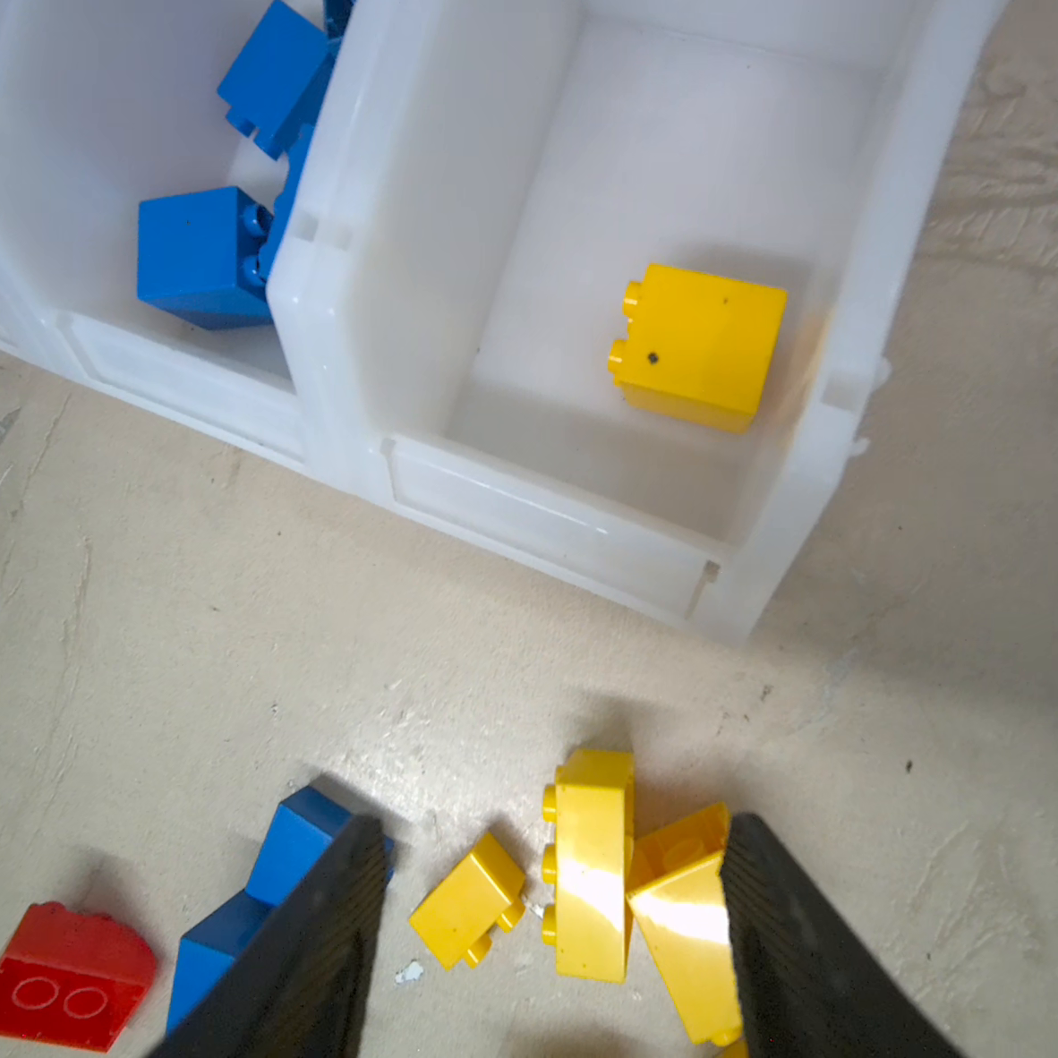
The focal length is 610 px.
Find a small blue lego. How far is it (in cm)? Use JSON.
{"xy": [203, 232], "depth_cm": 19.8}
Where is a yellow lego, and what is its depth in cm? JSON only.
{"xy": [693, 362], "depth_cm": 16.3}
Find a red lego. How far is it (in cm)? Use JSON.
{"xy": [72, 977], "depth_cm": 21.2}
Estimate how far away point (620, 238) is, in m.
0.201
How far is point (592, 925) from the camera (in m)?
0.164
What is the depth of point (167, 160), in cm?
21.1
